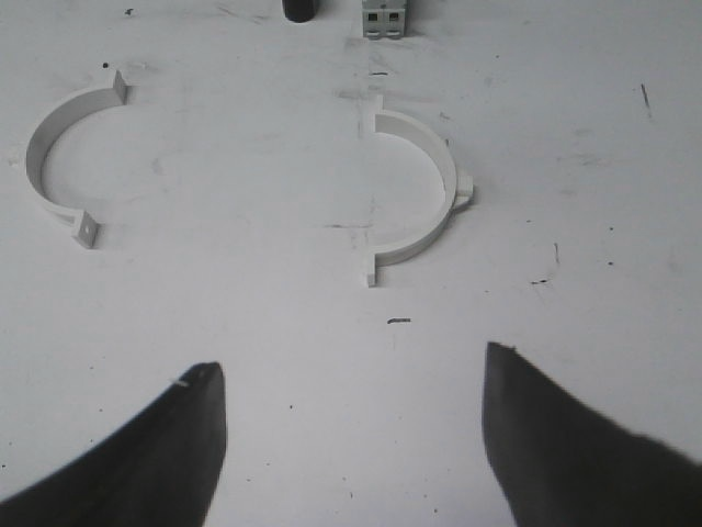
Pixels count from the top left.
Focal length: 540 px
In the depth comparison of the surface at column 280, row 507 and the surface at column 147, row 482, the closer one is the surface at column 147, row 482.
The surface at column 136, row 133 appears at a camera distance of 17.0 inches.
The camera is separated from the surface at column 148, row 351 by 14.0 inches.
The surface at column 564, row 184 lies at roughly 15.6 inches from the camera.
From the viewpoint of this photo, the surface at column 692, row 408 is 12.8 inches away.
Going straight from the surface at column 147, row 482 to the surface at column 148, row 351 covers 11.7 inches.
